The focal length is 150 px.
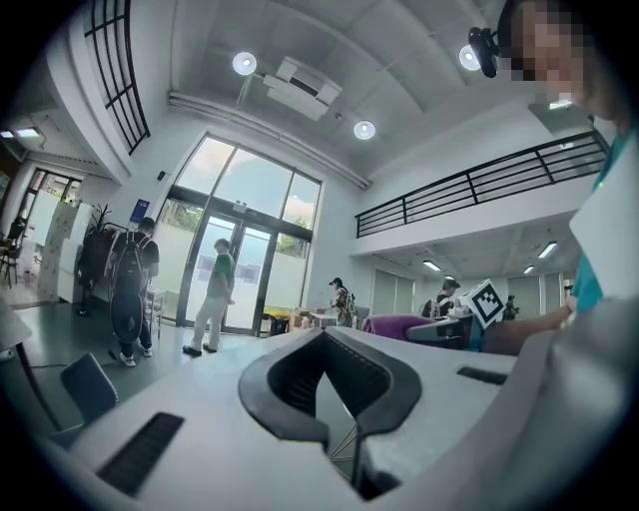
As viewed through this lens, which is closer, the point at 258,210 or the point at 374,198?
the point at 258,210

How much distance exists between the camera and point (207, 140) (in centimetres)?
271.2

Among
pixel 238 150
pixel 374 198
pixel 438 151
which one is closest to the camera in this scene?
pixel 438 151

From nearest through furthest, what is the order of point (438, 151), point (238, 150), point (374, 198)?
point (438, 151), point (238, 150), point (374, 198)

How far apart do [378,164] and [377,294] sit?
14.001 feet

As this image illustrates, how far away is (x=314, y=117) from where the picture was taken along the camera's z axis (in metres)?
2.896

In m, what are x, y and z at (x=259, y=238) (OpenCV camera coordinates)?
(-1.361, -0.325, 3.194)

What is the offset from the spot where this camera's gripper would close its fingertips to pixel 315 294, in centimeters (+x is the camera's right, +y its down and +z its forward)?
(-13.9, 94.4, 335.9)

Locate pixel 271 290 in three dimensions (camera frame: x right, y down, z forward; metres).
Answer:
(-1.106, 0.858, 3.226)

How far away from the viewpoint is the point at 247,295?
293.8 centimetres

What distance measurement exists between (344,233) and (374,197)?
4.604ft

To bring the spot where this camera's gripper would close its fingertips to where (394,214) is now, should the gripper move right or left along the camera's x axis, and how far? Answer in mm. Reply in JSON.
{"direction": "right", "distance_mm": 1786}

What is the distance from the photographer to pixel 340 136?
3900 millimetres

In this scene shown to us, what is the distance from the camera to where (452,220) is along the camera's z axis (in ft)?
6.876

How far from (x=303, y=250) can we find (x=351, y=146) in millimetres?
3642

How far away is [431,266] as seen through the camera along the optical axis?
145.49 inches

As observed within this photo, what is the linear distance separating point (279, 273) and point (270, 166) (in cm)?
283.0

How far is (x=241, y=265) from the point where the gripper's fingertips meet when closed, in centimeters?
331.8

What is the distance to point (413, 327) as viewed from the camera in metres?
0.227

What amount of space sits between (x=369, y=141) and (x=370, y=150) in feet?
1.138

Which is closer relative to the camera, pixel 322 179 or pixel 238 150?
pixel 238 150

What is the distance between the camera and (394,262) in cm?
536.0

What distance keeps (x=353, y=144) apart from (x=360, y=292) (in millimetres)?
4606

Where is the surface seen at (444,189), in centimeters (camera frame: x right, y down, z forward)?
(250.3, -128.5, 240.2)

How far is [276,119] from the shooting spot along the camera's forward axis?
324.3 centimetres

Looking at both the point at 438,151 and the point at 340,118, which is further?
the point at 340,118

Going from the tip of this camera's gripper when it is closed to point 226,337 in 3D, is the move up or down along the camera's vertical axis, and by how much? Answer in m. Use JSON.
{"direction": "down", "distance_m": 1.568}
